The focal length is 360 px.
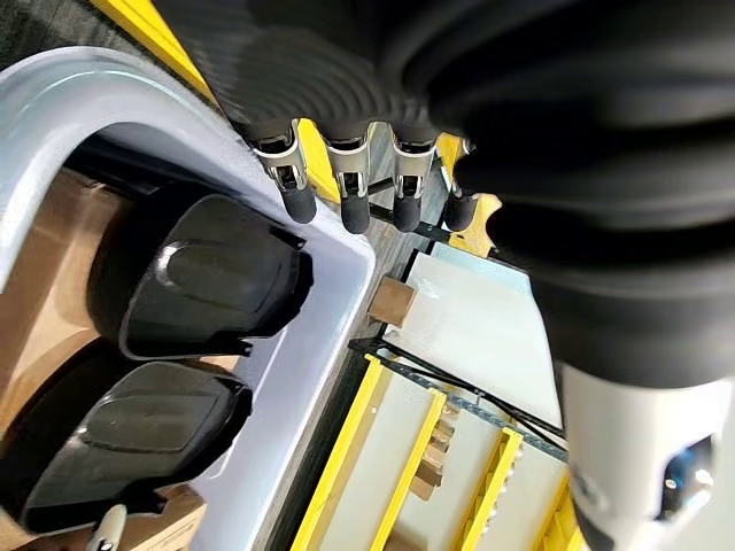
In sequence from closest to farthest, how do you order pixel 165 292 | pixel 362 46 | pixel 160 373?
pixel 362 46 → pixel 165 292 → pixel 160 373

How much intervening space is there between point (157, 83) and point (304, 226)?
180 millimetres

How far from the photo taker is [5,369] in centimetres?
21.8

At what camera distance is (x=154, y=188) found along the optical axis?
0.26m

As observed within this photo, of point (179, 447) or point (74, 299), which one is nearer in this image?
point (74, 299)

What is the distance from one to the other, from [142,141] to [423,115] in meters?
0.21

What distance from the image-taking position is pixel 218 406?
437mm

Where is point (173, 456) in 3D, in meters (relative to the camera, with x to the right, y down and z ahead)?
(-0.220, 0.174, 0.395)

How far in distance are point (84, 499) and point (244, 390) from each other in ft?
0.61

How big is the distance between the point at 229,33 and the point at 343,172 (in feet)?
0.28

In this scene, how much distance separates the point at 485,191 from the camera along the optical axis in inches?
2.57

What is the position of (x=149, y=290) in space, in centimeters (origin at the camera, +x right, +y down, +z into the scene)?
(-16.8, -0.5, 26.9)

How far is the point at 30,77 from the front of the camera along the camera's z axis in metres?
0.14

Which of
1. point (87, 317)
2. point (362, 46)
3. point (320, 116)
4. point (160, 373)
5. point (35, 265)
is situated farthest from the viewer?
point (160, 373)

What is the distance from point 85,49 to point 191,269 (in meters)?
0.17

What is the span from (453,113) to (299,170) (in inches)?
3.61

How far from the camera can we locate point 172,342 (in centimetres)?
31.2

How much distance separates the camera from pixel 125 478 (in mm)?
336

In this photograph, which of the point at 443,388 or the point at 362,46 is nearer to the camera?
the point at 362,46

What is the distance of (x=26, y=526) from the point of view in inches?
9.22

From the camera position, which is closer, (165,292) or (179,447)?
(165,292)

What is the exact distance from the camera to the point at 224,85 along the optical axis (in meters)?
0.08

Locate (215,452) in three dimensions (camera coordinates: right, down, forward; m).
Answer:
(-0.201, 0.195, 0.453)
